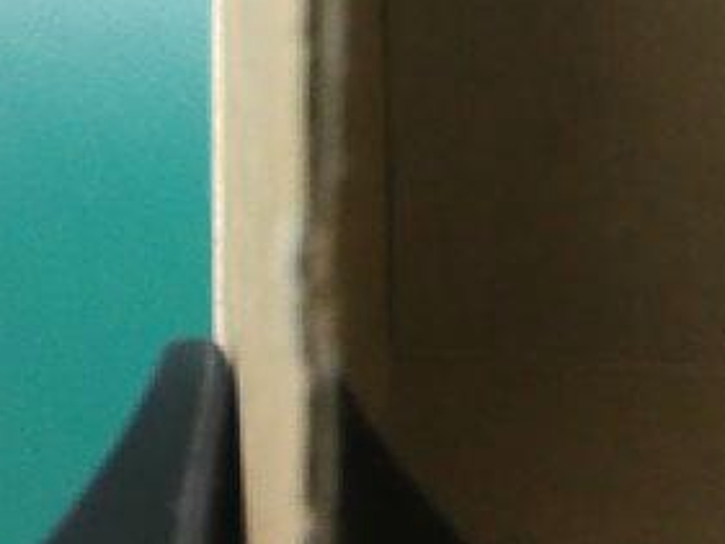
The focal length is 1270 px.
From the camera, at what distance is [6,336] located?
1.686 feet

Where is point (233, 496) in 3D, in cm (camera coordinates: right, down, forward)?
(-1.0, 1.7, 9.9)

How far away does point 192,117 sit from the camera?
0.427 metres

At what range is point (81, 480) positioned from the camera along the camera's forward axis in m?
0.499

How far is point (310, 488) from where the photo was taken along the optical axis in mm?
90

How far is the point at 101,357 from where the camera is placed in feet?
1.571

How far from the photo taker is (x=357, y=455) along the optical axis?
0.313ft

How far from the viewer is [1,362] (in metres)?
0.518

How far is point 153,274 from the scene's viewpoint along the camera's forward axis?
17.86 inches

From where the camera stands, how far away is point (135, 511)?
87 millimetres
